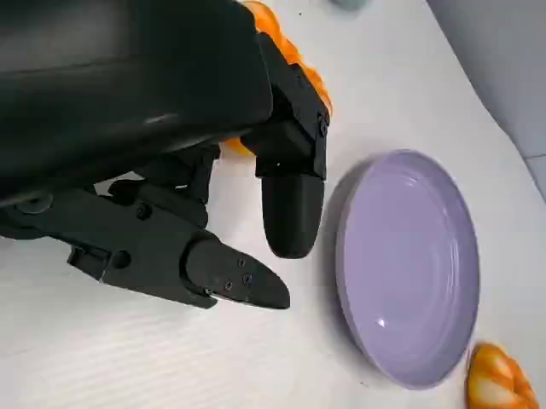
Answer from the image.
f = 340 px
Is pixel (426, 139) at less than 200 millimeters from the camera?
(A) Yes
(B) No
B
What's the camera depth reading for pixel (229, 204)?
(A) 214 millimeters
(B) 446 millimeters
A
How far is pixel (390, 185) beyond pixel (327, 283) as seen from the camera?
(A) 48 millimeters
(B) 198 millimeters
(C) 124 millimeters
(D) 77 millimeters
A
